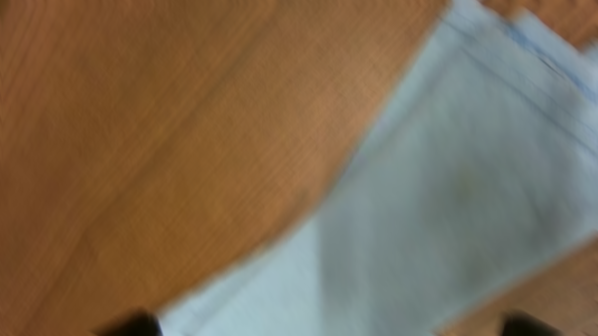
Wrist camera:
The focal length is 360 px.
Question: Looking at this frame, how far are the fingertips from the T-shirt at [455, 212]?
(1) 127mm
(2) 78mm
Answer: 1

